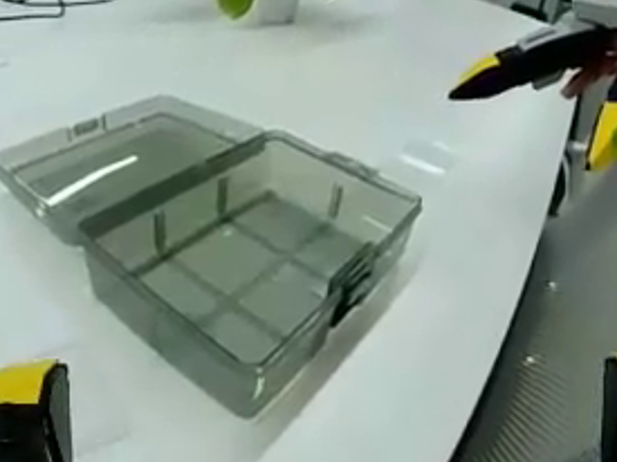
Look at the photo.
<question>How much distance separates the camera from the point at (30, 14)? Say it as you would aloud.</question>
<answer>Six hundred twenty-three millimetres.</answer>
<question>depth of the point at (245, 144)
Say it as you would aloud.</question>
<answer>Three hundred three millimetres.</answer>
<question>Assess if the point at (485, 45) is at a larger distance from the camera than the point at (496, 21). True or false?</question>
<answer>False.</answer>
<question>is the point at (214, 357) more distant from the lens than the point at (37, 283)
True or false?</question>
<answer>False.</answer>
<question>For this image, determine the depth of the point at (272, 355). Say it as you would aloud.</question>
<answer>One hundred seventy-seven millimetres.</answer>
